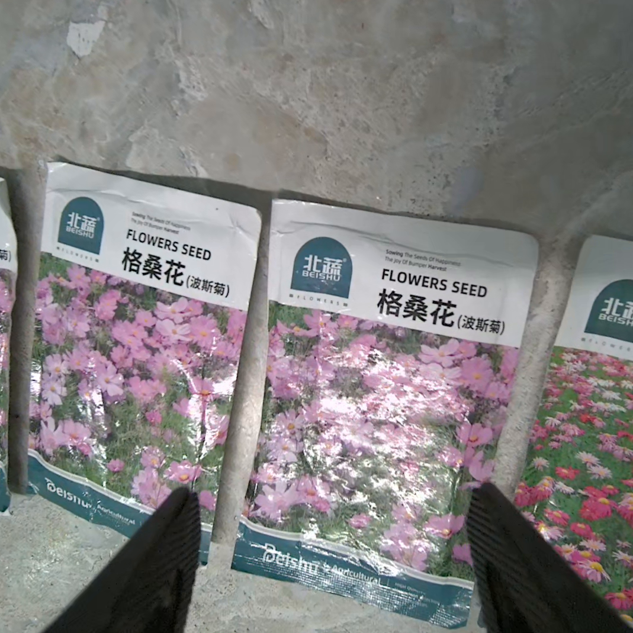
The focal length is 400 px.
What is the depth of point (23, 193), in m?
0.199
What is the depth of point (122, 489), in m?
0.208
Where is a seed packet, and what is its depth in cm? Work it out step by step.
Pixel: (399, 296)
Edge pixels: (354, 597), (406, 217)
Apparent size = sqrt((406 - 354)^2 + (597 - 217)^2) = 384 px
True size ≈ 17.6 cm
Depth = focal length * true size / apparent size = 400 * 17.6 / 384 = 18.3 cm
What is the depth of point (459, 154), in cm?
16.3
